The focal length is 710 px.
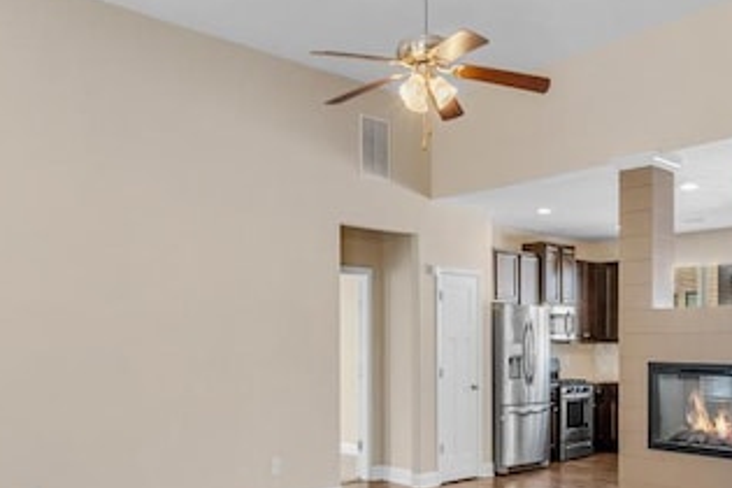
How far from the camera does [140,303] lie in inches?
213

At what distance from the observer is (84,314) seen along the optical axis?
5.15 meters

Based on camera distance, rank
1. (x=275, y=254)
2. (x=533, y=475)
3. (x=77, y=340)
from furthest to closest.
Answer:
(x=533, y=475), (x=275, y=254), (x=77, y=340)

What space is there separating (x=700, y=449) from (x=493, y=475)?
3.01 meters

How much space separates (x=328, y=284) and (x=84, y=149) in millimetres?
2270

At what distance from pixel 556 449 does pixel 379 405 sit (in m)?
2.47

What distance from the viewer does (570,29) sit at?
5464 millimetres

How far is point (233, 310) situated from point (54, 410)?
1534mm

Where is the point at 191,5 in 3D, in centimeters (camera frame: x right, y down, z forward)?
(-122, -167, 545)

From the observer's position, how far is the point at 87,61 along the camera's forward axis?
5.40m

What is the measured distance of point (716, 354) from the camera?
485 centimetres

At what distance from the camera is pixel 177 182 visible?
572 centimetres

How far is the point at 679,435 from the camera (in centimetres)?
500

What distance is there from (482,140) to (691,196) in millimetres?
2108

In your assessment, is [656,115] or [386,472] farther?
[386,472]

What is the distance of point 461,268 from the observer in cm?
752

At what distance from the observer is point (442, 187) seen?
724 centimetres

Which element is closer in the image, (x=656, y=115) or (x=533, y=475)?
(x=656, y=115)

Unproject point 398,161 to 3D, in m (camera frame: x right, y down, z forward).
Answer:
(0.34, -0.79, 7.17)

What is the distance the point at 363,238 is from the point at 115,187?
2.77 m

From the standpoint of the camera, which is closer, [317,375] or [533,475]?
[317,375]

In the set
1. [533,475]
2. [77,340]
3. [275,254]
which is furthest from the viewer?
[533,475]

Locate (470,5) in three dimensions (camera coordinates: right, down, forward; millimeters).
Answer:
(744, -1625, 5126)
